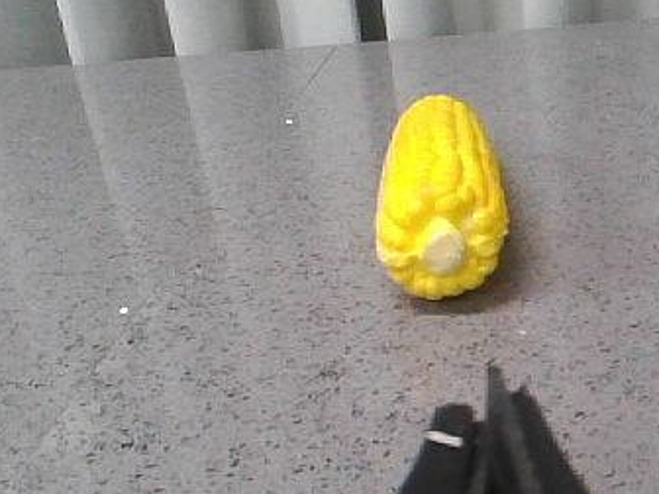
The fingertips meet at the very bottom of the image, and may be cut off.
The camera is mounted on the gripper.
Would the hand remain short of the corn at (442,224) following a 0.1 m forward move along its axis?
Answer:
yes
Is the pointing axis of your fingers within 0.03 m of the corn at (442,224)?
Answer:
no
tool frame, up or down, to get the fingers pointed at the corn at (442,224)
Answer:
down
